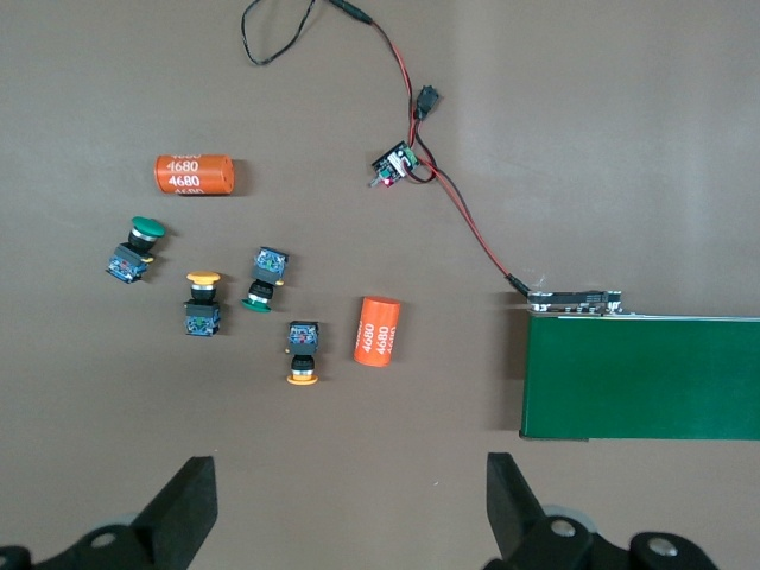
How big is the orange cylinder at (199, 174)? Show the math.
True size ~ 8.8 cm
Opposite edges: (154, 174), (233, 174)
Apparent size = 233 - 154 = 79 px
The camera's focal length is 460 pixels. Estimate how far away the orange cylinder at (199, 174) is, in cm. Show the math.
Distance = focal length * true size / apparent size = 460 * 8.8 / 79 = 51.2 cm
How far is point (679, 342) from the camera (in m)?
0.537
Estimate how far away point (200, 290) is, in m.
0.567
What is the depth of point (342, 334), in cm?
60.7
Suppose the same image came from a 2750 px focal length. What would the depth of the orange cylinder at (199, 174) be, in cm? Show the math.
Distance = focal length * true size / apparent size = 2750 * 8.8 / 79 = 306.3 cm
